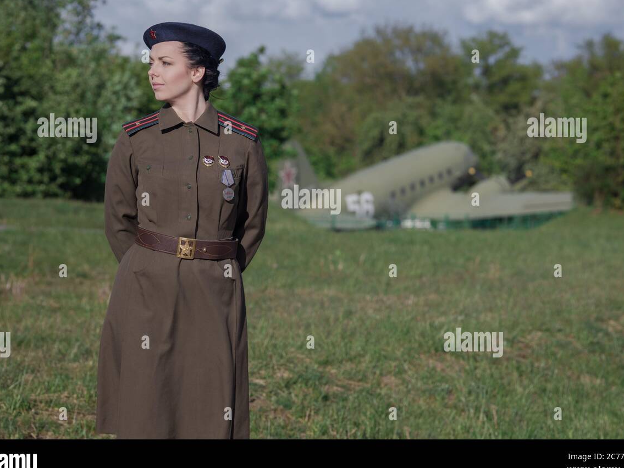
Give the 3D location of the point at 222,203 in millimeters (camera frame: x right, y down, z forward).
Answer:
(-515, -178, 4427)

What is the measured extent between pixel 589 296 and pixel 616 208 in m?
33.6

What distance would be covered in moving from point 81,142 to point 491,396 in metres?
30.9

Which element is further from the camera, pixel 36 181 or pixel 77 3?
pixel 77 3

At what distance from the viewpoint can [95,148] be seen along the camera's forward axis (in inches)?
1470

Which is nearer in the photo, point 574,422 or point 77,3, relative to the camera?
point 574,422

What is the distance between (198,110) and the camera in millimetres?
4472

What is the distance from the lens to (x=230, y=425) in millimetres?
4379

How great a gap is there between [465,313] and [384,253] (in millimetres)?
7755

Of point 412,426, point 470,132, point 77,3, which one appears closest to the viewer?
point 412,426

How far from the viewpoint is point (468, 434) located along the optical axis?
24.2 feet

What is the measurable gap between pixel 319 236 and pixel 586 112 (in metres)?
36.8

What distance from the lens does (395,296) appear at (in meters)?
14.4

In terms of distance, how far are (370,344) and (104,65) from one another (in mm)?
44883

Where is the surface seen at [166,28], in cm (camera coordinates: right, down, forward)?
(-82, -116, 430)

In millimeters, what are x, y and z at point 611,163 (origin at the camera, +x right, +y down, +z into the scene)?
(18209, -4319, 46631)

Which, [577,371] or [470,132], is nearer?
[577,371]

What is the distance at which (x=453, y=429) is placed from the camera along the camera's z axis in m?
7.51

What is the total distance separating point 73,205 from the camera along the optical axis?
28.1 m

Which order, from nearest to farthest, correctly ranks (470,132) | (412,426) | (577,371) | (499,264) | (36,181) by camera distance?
1. (412,426)
2. (577,371)
3. (499,264)
4. (36,181)
5. (470,132)

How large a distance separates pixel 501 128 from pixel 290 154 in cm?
3095

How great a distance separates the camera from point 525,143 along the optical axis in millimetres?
68498
